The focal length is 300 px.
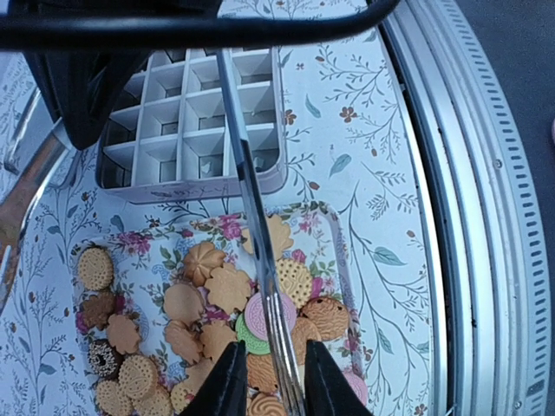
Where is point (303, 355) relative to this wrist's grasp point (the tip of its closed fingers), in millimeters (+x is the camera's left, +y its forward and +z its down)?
(-24, 135, 77)

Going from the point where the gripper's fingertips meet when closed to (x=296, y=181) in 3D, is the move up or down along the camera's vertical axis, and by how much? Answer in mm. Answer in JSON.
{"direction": "up", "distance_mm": 74}

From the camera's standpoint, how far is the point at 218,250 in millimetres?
265

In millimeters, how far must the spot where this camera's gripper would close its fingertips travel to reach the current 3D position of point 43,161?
127

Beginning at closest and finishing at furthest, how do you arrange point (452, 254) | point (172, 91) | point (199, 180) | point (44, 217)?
1. point (199, 180)
2. point (452, 254)
3. point (172, 91)
4. point (44, 217)

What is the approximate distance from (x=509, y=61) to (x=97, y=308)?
0.596 metres

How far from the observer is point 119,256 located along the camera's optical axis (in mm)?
284

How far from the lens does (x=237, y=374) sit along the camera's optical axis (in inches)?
2.86

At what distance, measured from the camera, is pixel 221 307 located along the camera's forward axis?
0.810 ft

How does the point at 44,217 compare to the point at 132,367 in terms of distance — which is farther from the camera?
the point at 44,217

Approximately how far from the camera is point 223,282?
0.252 meters

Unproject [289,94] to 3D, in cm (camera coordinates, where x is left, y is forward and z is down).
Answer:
(-1.5, 30.4, -11.8)

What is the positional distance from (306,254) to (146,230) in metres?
0.157

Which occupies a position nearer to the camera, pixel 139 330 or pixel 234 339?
pixel 234 339

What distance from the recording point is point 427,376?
227mm

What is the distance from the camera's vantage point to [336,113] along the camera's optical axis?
0.294m

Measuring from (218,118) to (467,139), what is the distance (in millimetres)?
268

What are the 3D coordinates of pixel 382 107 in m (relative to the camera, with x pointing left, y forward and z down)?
(-0.115, 0.290, -0.103)

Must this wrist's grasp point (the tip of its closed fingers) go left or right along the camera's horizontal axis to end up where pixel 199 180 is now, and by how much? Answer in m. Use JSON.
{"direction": "left", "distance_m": 0.061}

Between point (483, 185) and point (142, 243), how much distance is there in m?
0.362

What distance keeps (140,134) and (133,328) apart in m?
0.189

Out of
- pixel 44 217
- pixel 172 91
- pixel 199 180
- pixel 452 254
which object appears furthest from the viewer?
pixel 44 217

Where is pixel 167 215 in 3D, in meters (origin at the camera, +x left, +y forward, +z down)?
(0.110, 0.290, 0.011)

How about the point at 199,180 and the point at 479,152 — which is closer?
the point at 199,180

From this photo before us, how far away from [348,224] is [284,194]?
0.219 ft

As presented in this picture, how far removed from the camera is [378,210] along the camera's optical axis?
268 mm

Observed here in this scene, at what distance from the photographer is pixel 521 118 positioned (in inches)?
10.50
